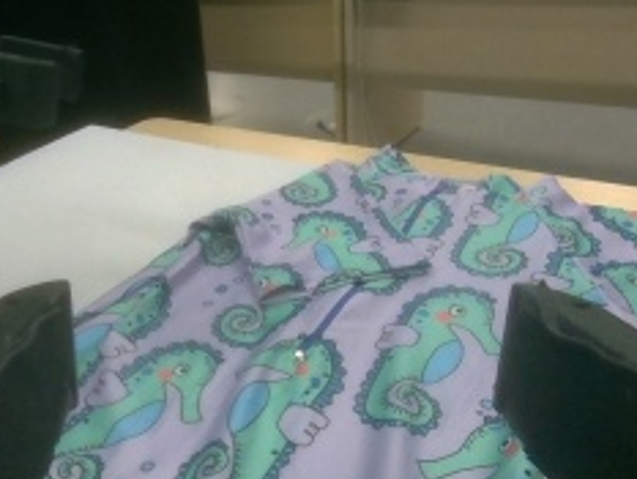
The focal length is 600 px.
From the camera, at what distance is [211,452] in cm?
26.2

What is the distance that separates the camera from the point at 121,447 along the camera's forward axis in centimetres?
26.6

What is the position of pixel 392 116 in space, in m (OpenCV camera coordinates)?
(0.253, -0.436, 2.208)

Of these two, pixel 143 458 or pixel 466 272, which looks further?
pixel 466 272

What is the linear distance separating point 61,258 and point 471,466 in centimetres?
31.6

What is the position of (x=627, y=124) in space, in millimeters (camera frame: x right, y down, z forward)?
(1115, -416, 2383)

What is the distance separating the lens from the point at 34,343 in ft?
0.244

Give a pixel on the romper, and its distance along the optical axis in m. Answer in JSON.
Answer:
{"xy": [364, 343], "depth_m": 0.327}

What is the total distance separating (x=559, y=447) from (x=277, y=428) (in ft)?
0.663

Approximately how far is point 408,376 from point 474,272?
0.335 ft

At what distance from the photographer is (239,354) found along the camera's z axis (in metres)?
0.323

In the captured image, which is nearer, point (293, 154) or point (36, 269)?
point (36, 269)

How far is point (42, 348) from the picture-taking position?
7.6 cm

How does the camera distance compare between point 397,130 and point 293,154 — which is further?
point 397,130

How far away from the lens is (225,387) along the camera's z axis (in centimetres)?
30.0

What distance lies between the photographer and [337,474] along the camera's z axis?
253 millimetres

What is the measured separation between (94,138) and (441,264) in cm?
43.4

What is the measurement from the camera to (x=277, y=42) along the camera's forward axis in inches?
78.03
